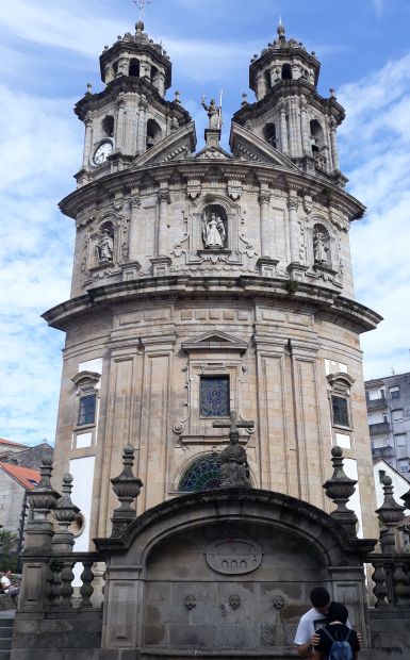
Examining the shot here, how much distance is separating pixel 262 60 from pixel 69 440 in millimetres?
20531

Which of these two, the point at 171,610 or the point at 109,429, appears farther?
the point at 109,429

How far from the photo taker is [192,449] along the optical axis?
19516 mm

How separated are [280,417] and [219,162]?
9122 mm

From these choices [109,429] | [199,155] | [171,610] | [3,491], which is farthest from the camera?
[3,491]

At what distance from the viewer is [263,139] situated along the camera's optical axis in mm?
27281

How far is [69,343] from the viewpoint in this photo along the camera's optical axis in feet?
76.6

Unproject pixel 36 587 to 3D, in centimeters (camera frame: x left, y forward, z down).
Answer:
(275, 1094, 420)

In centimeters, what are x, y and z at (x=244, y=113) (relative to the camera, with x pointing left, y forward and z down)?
(-179, 3034, -982)

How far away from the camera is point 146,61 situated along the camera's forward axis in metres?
31.0

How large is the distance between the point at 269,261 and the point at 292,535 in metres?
12.6

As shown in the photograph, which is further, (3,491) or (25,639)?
(3,491)

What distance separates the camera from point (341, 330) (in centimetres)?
2298

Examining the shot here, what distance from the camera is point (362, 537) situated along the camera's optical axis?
65.2ft

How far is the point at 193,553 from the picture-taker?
10906mm

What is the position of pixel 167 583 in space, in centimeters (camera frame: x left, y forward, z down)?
(60, 1072, 407)

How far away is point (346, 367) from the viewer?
22.5m

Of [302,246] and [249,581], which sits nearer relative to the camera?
[249,581]

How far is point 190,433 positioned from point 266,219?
8111 mm

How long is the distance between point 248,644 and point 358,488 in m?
11.2

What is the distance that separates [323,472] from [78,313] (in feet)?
31.6

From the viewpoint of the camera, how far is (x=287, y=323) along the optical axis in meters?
21.5

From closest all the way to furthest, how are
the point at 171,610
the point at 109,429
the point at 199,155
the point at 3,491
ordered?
the point at 171,610 → the point at 109,429 → the point at 199,155 → the point at 3,491
